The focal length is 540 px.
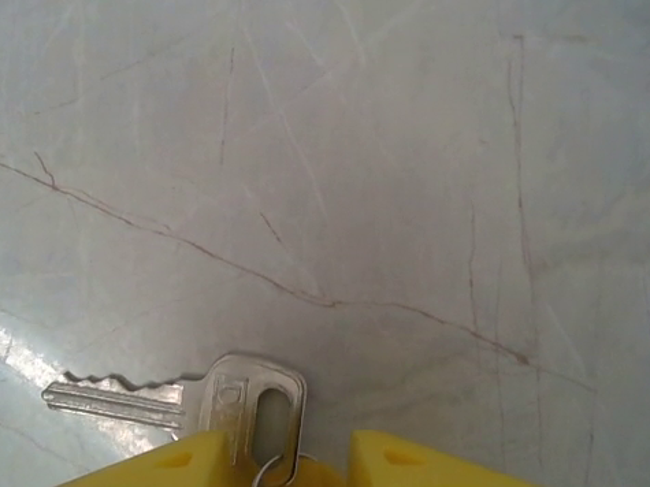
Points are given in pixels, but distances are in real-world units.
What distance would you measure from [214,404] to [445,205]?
0.189 ft

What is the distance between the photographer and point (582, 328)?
101 millimetres

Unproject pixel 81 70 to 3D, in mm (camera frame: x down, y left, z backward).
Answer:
(-34, 48, -102)

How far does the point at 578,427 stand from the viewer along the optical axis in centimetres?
10.1

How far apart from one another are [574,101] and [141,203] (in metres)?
0.082

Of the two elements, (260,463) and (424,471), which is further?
(260,463)

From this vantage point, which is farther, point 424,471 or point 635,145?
point 635,145

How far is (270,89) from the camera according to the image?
101 millimetres

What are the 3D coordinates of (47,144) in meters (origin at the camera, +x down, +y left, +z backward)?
(-0.020, 0.055, -0.103)

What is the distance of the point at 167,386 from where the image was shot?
0.103 meters

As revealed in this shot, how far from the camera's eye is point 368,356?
4.02 inches

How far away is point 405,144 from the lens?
3.97 inches

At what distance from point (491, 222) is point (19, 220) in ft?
0.301

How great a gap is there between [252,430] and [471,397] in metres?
0.042

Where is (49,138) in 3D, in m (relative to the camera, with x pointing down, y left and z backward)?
(-0.021, 0.055, -0.103)

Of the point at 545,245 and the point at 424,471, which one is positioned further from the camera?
the point at 545,245

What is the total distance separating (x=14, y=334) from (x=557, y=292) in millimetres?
106

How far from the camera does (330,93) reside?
101mm

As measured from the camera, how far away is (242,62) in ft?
0.332

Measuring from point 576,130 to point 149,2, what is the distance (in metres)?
0.083

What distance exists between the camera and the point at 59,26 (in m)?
0.102
